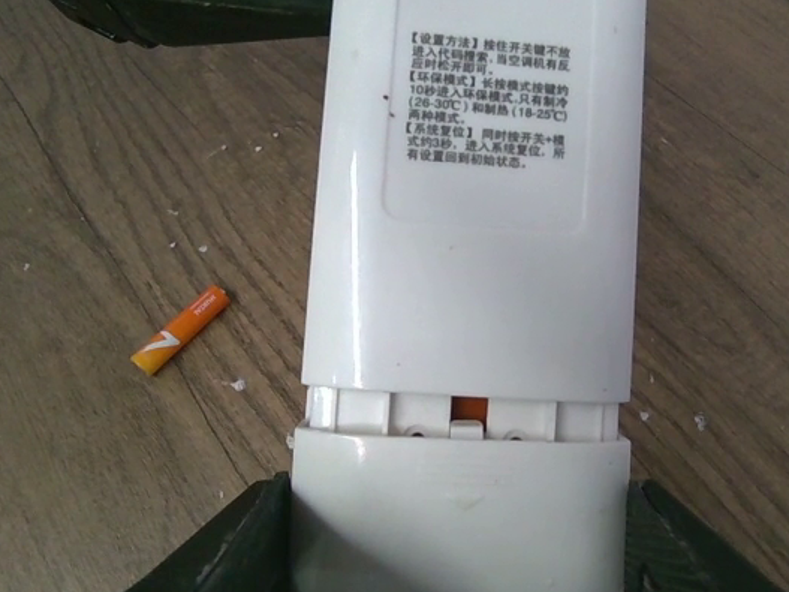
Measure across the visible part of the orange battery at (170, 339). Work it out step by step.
Real size ≈ 4.3 cm
Edge pixels: (139, 368), (224, 292)
Size in the image = sqrt((224 - 139)^2 + (368 - 292)^2) = 114 px
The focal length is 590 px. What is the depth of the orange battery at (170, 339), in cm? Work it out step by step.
Distance from the camera = focal length * real size / size in the image = 590 * 4.3 / 114 = 22.3 cm
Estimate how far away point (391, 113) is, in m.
0.09
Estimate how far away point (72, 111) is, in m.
0.29
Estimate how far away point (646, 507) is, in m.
0.08
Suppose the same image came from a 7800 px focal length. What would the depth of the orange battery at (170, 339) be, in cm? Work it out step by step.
Distance from the camera = focal length * real size / size in the image = 7800 * 4.3 / 114 = 294.2 cm
